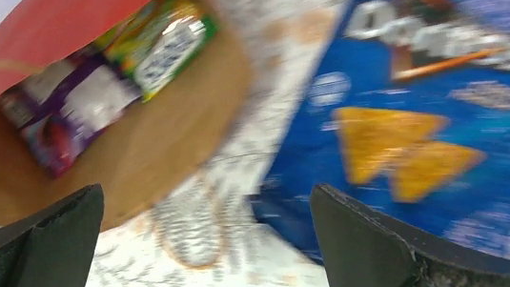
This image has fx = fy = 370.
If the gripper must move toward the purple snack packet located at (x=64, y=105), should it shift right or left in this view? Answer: left
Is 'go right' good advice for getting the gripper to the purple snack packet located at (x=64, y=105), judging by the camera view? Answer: no
